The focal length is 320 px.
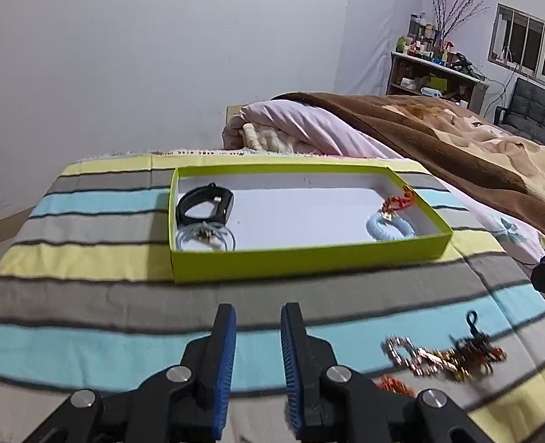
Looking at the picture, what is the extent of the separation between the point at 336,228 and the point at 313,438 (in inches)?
10.85

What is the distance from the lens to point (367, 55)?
1.914 m

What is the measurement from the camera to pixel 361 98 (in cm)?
89.7

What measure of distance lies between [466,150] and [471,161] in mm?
116

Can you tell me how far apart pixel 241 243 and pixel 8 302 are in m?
0.221

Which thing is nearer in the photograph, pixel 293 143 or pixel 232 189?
pixel 232 189

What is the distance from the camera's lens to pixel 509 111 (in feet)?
5.917

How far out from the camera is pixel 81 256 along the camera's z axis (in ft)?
0.823

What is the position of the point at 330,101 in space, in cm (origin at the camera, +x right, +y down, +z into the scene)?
(14.8, -29.9, 74.5)

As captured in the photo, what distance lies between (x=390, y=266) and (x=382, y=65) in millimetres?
2286

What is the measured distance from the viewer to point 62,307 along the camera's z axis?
0.201 meters

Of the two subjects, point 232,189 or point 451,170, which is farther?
point 451,170

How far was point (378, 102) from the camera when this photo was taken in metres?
0.889

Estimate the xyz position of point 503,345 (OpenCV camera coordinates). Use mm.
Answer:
(215, 111, 218)

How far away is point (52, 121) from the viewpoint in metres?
0.912

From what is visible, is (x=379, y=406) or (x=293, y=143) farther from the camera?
(x=293, y=143)

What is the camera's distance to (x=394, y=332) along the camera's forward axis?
227 millimetres
